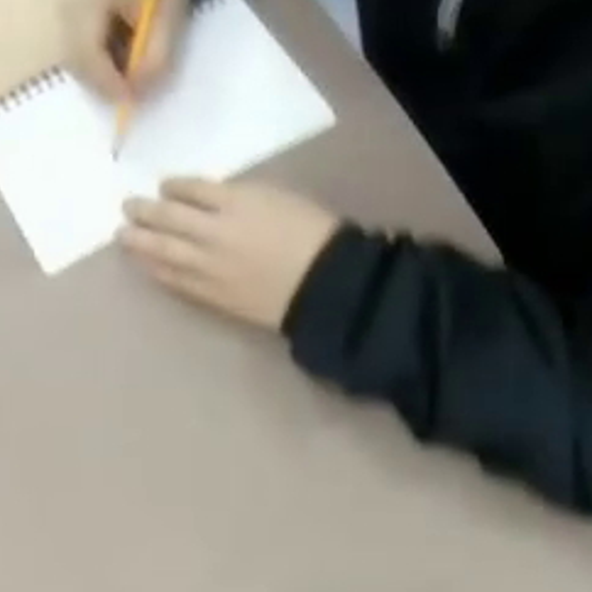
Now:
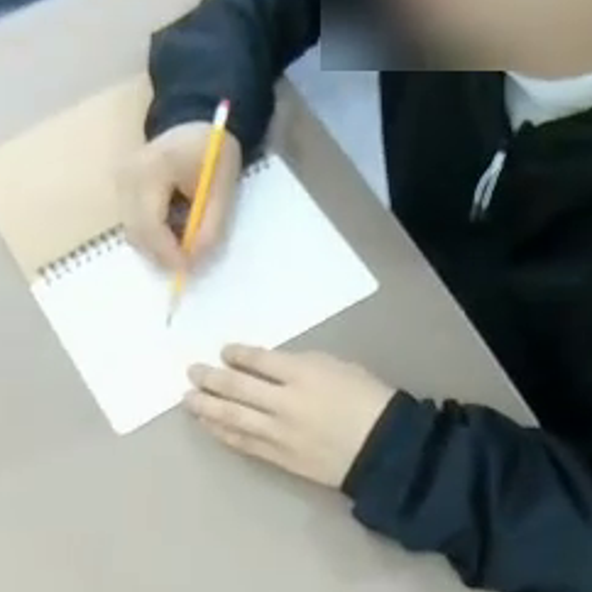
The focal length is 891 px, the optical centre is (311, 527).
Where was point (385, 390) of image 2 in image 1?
[328, 219]
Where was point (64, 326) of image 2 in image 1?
[1, 166]
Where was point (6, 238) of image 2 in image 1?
out of view
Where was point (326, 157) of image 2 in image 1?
out of view
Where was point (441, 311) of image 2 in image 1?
[405, 150]
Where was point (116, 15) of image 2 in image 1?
out of view
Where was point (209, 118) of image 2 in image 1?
out of view
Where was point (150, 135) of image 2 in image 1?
out of view
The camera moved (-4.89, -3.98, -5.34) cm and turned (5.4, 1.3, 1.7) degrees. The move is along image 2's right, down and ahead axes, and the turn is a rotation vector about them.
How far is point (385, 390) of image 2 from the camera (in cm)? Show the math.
Same point in image 1: (328, 219)
Lens distortion: too large to triangulate
Depth by eye ≈ 53.9 cm
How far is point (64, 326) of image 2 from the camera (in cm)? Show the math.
Same point in image 1: (1, 166)
Lens distortion: too large to triangulate
Depth by eye ≈ 59.7 cm
